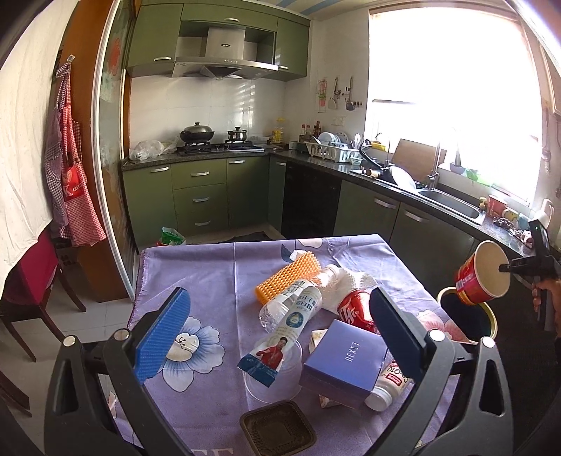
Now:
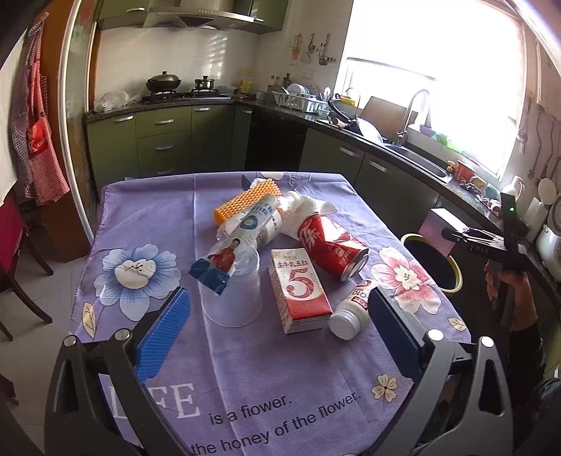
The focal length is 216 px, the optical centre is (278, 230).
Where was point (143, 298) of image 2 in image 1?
[186, 372]
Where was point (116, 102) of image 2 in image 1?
[151, 151]
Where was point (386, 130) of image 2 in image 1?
[418, 174]
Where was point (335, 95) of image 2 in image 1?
[365, 141]
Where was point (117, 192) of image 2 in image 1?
[156, 258]
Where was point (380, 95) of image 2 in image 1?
[409, 137]
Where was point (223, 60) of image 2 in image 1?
[253, 109]
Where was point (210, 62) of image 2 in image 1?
[240, 111]
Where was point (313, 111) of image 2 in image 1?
[346, 160]
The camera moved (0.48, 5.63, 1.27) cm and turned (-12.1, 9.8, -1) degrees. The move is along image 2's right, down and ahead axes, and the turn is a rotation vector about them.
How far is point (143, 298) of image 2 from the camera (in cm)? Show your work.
Same point in image 1: (186, 372)
Lens distortion: too large to triangulate
Estimated depth ≈ 23.7 cm
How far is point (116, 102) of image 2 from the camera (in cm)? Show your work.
Same point in image 1: (151, 151)
Lens distortion: too large to triangulate
Estimated depth ≈ 116.7 cm
